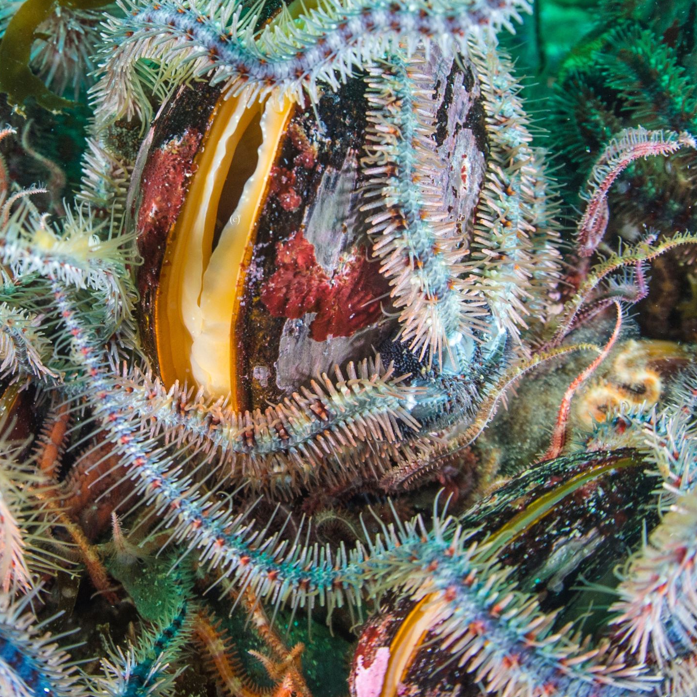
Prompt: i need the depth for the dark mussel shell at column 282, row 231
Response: 0.156 metres

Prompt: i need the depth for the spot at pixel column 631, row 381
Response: 0.178 metres

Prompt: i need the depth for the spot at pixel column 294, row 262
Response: 0.156 metres

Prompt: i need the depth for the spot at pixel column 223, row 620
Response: 0.163 metres

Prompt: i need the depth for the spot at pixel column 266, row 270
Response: 0.156 metres

